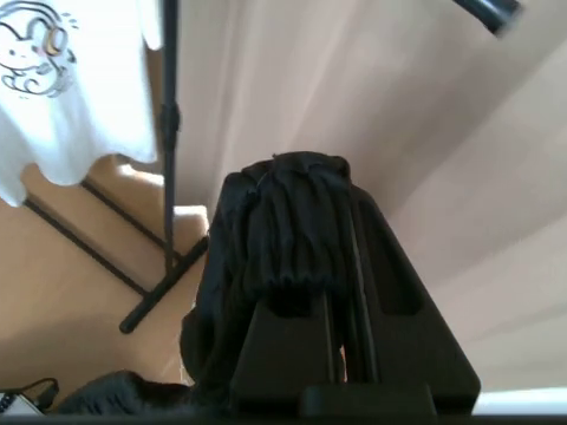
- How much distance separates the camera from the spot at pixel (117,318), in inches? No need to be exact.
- 46 in
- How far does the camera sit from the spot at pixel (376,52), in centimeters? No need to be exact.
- 57 cm
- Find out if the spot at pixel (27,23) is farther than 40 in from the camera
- no
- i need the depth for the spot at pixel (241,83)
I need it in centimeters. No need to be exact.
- 74 cm
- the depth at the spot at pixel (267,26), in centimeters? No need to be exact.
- 62 cm
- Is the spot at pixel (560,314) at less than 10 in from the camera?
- no
